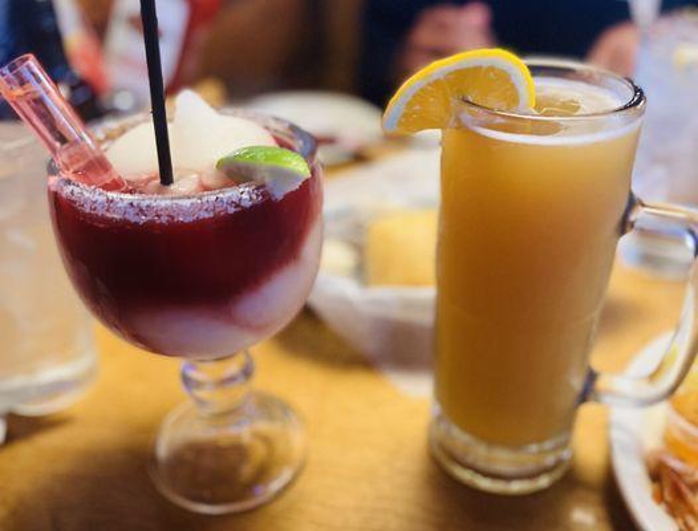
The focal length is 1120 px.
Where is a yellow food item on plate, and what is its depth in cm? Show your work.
Pixel: (401, 248)
Opposite edges: (374, 284), (430, 210)
Size in the image = sqrt((430 - 374)^2 + (284 - 210)^2) = 93 px
True size ≈ 5.2 cm
Depth = focal length * true size / size in the image = 1120 * 5.2 / 93 = 62.6 cm
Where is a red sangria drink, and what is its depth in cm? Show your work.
Pixel: (205, 284)
Opposite edges: (185, 93), (228, 511)
Size in the image = sqrt((228 - 185)^2 + (511 - 93)^2) = 420 px
True size ≈ 17.4 cm
Depth = focal length * true size / size in the image = 1120 * 17.4 / 420 = 46.4 cm
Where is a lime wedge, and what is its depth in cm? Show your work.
Pixel: (267, 167)
Opposite edges: (218, 161), (309, 174)
Size in the image = sqrt((309 - 218)^2 + (174 - 161)^2) = 92 px
True size ≈ 3.7 cm
Depth = focal length * true size / size in the image = 1120 * 3.7 / 92 = 45.0 cm
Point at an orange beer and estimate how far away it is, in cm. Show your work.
Pixel: (526, 262)
Opposite edges: (491, 442), (560, 81)
Size in the image = sqrt((560 - 491)^2 + (442 - 81)^2) = 368 px
True size ≈ 15.7 cm
Depth = focal length * true size / size in the image = 1120 * 15.7 / 368 = 47.8 cm
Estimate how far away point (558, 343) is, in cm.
49.4
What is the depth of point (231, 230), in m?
0.444
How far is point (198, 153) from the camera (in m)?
0.471
